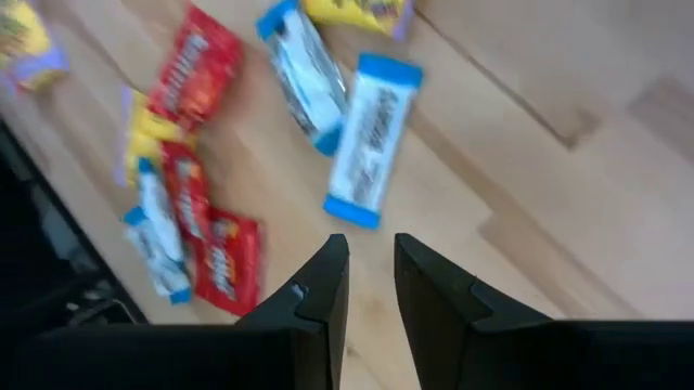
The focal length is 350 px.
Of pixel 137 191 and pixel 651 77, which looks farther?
pixel 137 191

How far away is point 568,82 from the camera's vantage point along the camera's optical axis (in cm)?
15.1

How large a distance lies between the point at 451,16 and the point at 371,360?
206 millimetres

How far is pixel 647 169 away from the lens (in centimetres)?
14.4

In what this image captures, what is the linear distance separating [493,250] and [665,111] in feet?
0.295

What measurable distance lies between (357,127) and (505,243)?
0.313 ft

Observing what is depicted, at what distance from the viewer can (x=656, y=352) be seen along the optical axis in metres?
0.037

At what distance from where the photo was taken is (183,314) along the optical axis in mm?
318

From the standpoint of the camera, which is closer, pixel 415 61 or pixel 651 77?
pixel 651 77

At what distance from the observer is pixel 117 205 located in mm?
332

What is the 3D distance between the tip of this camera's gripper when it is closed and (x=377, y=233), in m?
0.101

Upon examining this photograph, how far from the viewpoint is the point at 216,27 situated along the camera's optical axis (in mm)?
230

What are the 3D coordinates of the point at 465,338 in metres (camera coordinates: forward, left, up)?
(0.060, -0.021, -0.025)

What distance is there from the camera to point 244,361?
0.118ft

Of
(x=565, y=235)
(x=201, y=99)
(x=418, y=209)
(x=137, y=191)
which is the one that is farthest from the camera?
(x=137, y=191)

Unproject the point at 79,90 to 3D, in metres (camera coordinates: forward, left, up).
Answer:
(0.324, 0.246, 0.096)

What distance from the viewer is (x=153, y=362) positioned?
3.6 cm

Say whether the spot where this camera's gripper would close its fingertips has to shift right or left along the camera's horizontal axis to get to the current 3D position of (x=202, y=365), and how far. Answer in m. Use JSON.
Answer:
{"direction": "left", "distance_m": 0.025}

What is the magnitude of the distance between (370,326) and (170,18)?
0.838 ft

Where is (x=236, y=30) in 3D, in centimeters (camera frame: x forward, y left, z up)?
(22.7, 7.0, 10.6)

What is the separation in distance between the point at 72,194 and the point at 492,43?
1.368 ft

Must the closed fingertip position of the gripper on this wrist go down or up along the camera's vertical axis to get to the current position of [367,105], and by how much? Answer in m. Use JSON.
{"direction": "up", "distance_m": 0.064}

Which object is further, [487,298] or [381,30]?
[381,30]

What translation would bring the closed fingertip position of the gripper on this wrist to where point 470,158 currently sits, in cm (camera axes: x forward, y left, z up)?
(6.7, -5.1, 3.6)

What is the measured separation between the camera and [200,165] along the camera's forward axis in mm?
242

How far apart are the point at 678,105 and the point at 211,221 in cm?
26.5

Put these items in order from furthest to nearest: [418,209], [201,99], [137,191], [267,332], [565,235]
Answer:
[137,191]
[201,99]
[418,209]
[565,235]
[267,332]
